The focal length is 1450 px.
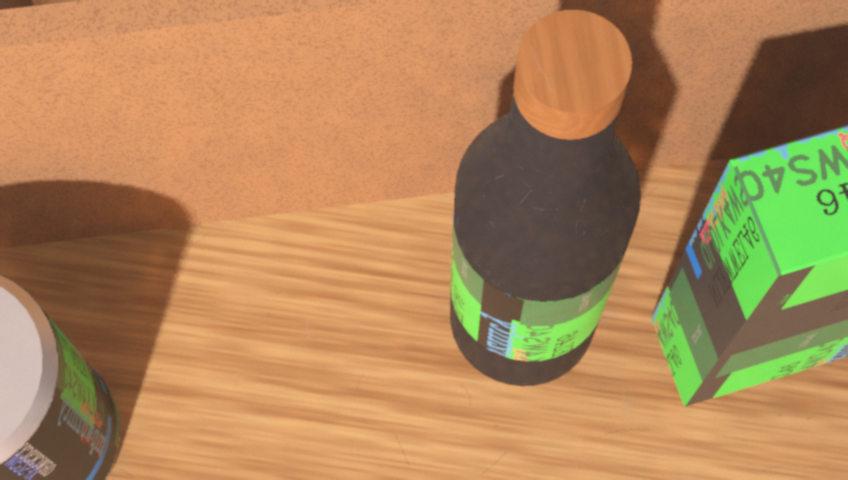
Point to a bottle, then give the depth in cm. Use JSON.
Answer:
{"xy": [545, 206], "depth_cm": 43.0}

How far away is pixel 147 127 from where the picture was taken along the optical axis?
51.7cm

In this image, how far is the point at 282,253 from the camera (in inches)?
23.88

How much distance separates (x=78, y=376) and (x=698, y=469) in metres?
0.243

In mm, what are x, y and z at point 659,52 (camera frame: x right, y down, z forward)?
(83, -66, 514)

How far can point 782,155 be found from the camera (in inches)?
17.20

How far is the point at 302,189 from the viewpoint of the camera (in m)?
0.590

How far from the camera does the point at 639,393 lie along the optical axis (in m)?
0.586

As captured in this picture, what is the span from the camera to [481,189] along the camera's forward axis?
447mm

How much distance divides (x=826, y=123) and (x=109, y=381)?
312mm

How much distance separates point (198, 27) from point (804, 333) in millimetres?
238

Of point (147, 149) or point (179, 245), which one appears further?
point (179, 245)

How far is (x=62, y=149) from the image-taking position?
1.722ft

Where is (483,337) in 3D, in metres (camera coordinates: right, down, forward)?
(0.022, 0.036, 0.541)

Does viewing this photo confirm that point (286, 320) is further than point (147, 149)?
Yes

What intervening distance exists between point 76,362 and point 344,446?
11.9cm

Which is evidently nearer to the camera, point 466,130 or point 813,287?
point 813,287

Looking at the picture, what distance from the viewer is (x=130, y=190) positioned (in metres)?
0.568
